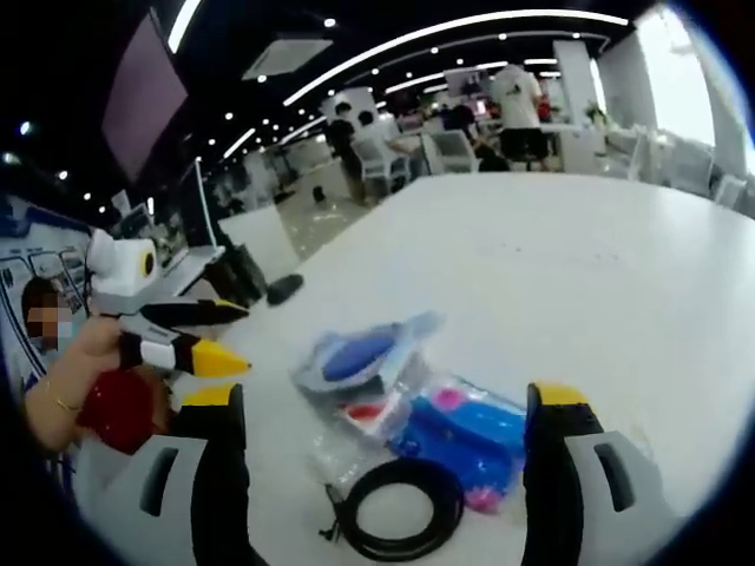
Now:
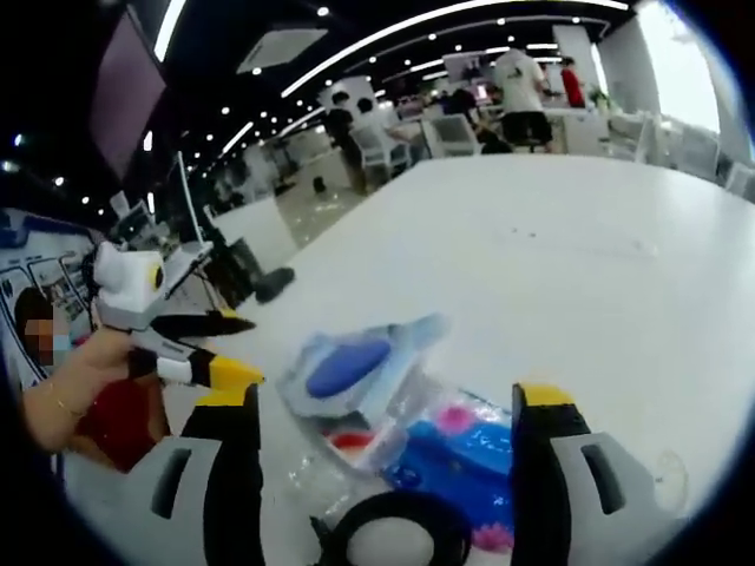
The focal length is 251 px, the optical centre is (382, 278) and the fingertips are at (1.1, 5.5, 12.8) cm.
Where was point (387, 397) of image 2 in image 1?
[392, 380]
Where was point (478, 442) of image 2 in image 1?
[466, 413]
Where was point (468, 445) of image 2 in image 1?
[458, 416]
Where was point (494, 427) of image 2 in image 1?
[480, 405]
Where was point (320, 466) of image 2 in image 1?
[332, 440]
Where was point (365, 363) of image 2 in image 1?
[371, 353]
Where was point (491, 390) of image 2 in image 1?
[480, 378]
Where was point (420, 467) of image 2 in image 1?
[420, 438]
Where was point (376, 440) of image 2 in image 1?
[382, 417]
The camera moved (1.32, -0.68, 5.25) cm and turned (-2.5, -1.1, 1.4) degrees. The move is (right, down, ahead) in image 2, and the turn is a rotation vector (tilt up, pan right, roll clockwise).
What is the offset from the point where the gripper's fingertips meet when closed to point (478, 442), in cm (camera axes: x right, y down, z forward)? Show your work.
Match in image 1: (466, 413)
Lens distortion: too large to triangulate
Depth by eye ≈ 13.6 cm
Right of the camera ≈ 6.6 cm
Down from the camera ≈ 11.3 cm
Offset = (right, down, depth) − fingertips = (6.6, 11.3, 13.6) − (1.1, 5.5, 12.8) = (5.5, 5.8, 0.8) cm
Would the fingertips close on that exact spot? no
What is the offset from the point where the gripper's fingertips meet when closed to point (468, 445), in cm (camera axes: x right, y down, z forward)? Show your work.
Match in image 1: (458, 416)
Lens distortion: too large to triangulate
Depth by eye ≈ 13.5 cm
Right of the camera ≈ 5.8 cm
Down from the camera ≈ 11.3 cm
Offset = (right, down, depth) − fingertips = (5.8, 11.3, 13.5) − (1.1, 5.5, 12.8) = (4.7, 5.8, 0.7) cm
Would the fingertips close on that exact spot? no
